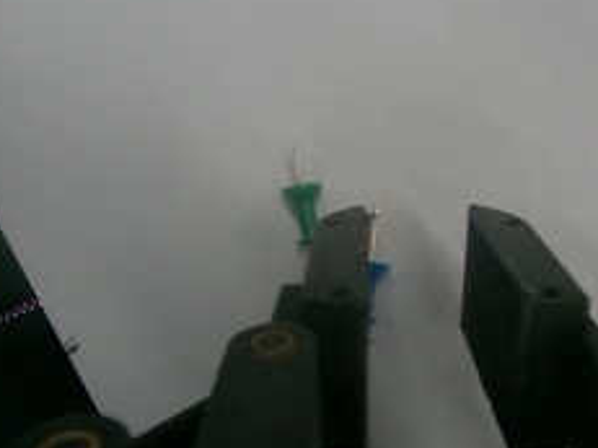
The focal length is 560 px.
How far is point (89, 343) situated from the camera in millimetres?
137

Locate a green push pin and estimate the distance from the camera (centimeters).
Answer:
(304, 208), 12.8 centimeters

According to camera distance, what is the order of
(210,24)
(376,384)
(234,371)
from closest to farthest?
1. (234,371)
2. (376,384)
3. (210,24)

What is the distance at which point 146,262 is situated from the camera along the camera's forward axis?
5.42 inches

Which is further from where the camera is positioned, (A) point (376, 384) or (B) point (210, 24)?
(B) point (210, 24)

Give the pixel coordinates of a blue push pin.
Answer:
(379, 273)

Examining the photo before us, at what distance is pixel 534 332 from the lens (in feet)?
0.23

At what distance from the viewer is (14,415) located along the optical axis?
0.16 metres

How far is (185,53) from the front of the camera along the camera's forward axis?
0.15 meters

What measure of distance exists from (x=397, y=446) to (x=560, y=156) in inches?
2.92

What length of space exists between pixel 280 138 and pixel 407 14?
44 mm

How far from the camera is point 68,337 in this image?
0.14 meters

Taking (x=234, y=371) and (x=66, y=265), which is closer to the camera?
(x=234, y=371)

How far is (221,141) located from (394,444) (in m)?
0.08

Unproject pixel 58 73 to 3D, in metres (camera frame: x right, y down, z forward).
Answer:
(-0.061, -0.038, 0.152)

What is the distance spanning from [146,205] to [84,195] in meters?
0.02

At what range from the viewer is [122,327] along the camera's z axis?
0.446 feet

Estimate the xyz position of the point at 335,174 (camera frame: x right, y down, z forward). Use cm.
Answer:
(0.9, -1.1, 13.2)

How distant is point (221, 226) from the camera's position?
13.5 cm
